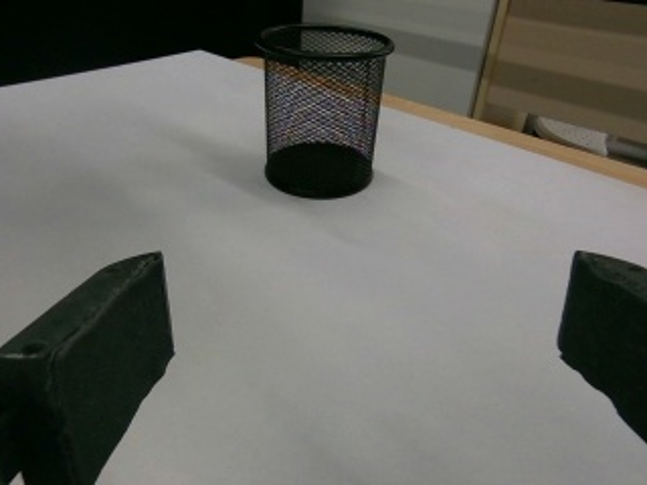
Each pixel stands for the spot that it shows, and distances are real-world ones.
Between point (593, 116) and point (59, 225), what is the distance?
139.3 centimetres

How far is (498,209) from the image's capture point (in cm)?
30.8

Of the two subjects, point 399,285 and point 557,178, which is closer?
point 399,285

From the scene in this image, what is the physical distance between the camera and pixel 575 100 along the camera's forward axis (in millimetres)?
1254

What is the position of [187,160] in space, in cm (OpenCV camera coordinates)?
(-10.8, -6.5, 34.9)

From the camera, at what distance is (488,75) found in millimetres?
1368

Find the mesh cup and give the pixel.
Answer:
(324, 112)

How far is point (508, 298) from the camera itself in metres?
0.23

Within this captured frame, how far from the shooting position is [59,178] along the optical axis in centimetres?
31.8

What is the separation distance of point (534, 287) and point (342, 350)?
11.8 cm

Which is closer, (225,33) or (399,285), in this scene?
(399,285)

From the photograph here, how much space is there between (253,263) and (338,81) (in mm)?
120

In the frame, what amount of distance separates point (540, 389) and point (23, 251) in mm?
277

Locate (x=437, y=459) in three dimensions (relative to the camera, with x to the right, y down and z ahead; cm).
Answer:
(4.2, 8.0, 16.1)

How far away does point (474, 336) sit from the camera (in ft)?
0.69

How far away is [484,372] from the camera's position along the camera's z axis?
19.3cm

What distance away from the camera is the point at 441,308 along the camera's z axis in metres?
0.23

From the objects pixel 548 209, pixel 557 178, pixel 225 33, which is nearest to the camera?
pixel 548 209
